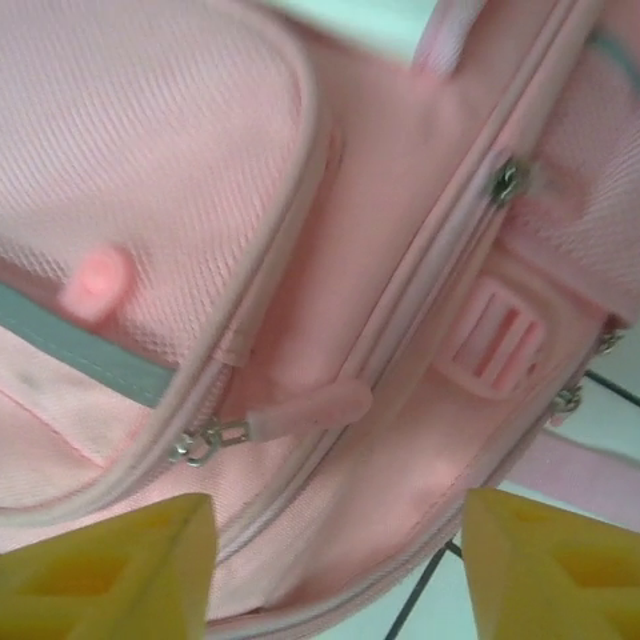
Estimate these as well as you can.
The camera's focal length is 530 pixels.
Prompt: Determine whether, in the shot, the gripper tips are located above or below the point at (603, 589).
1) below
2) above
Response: 2

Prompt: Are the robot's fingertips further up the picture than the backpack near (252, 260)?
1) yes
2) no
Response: 2

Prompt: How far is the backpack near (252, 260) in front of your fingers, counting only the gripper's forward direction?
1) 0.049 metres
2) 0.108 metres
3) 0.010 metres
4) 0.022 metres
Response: 1

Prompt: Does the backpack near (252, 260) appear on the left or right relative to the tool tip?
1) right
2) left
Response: 2

